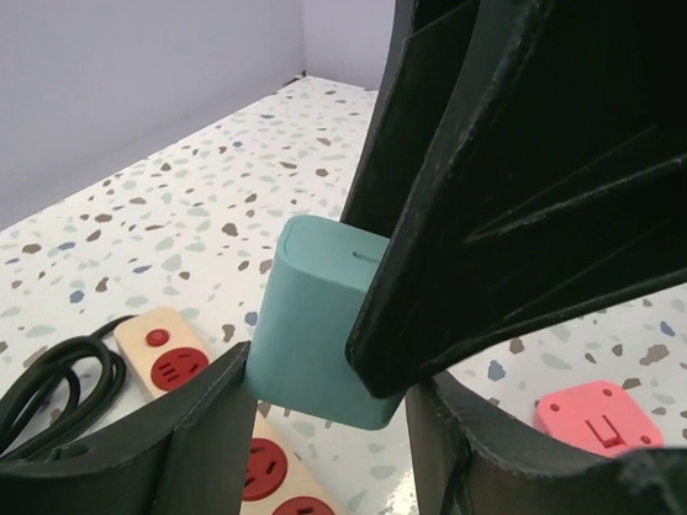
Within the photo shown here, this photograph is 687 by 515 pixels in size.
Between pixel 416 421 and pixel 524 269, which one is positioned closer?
pixel 524 269

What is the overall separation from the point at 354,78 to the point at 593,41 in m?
0.80

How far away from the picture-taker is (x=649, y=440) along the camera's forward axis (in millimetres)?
279

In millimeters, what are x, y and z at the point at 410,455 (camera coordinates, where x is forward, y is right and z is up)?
(296, 42, -124)

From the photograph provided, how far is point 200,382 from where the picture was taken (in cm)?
10.7

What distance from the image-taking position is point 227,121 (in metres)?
0.69

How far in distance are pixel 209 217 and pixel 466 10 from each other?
42.8 cm

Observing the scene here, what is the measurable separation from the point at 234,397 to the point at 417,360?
46 millimetres

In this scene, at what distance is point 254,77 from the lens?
30.49 inches

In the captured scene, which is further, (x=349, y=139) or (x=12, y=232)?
(x=349, y=139)

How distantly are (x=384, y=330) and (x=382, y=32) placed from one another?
2.470 ft

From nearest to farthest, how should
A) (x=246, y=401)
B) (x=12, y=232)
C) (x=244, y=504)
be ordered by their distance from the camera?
(x=246, y=401) < (x=244, y=504) < (x=12, y=232)

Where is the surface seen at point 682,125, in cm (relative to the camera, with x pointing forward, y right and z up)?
(7.6, 5.5, 2.2)

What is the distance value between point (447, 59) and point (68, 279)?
42.5cm

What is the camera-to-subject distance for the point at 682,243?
3.46 inches

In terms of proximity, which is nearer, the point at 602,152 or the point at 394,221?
the point at 602,152

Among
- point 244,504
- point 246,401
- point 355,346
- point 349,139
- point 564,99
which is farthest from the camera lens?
point 349,139

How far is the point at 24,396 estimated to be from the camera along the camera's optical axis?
0.961 feet

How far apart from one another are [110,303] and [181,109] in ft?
1.20

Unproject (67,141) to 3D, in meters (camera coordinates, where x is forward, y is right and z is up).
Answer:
(0.556, -0.313, 0.132)

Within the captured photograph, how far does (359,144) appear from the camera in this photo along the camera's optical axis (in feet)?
2.04

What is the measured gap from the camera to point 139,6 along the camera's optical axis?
57.6cm

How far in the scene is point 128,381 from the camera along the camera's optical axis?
345 mm
